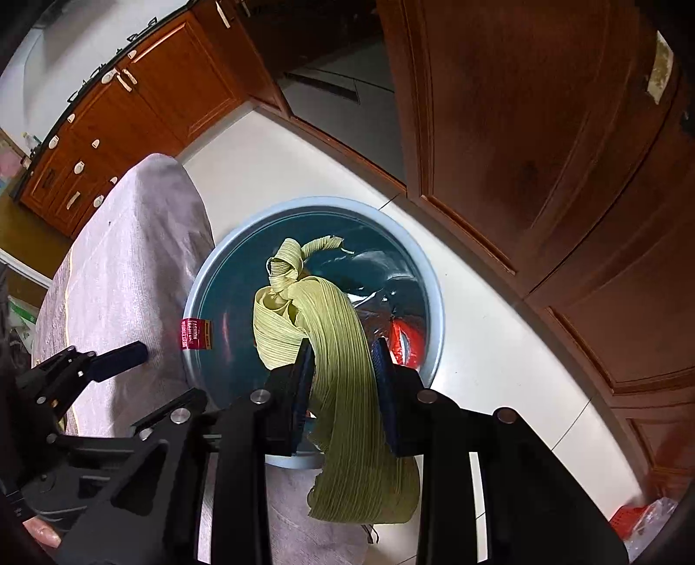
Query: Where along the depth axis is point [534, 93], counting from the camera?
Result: around 0.174 m
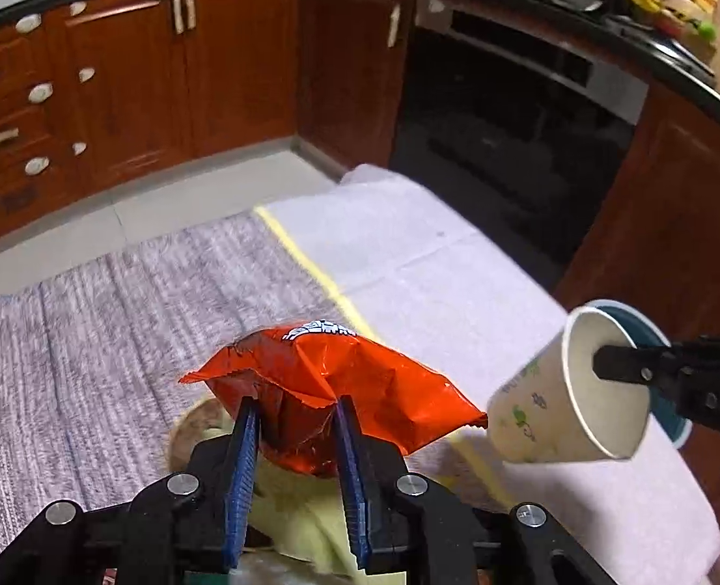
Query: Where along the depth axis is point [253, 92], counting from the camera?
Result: around 1.263 m
